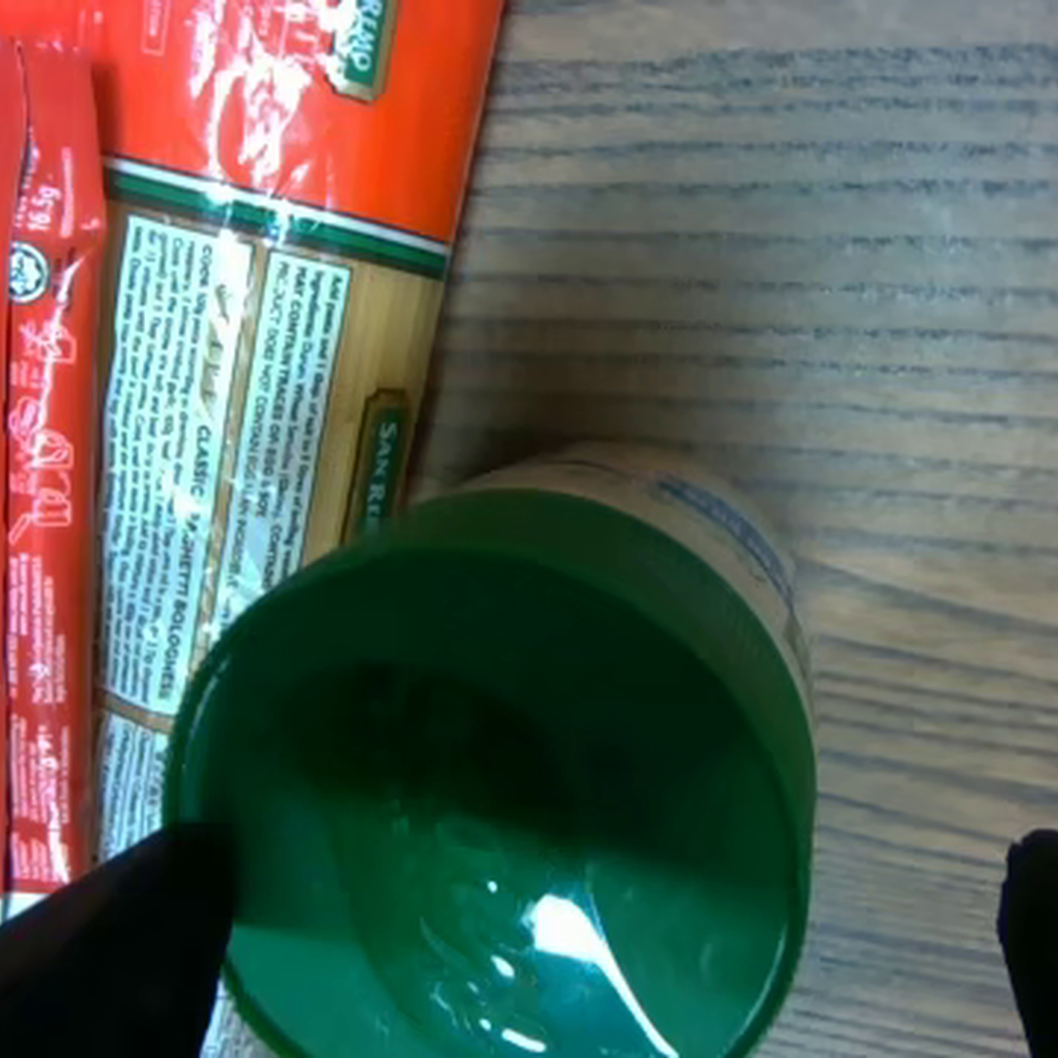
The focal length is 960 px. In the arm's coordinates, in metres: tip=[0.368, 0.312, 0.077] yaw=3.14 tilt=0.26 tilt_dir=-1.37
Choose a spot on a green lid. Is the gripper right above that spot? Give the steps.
Green lid: at (492, 750)
Spot straight below the gripper: (621, 874)
Error right in the picture ≈ -0.011 m
Error up in the picture ≈ 0.014 m
Picture right, in the arm's axes = (cos(yaw), sin(yaw)) = (cos(3.14), sin(3.14)) = (-1.000, 0.002)
Picture up, in the arm's axes = (-sin(yaw), cos(yaw)) = (-0.002, -1.000)
Move = error right × picture right + error up × picture up = -0.011 × (-1.000, 0.002) + 0.014 × (-0.002, -1.000) = (0.011, -0.014) m
Target = tip + move = (0.368, 0.312) + (0.011, -0.014) = (0.379, 0.298) m
Length of the move = √(0.011² + (-0.014)²) = 0.018 m
Lined up (within 0.02 m)? 0.018 < 0.02, so yes
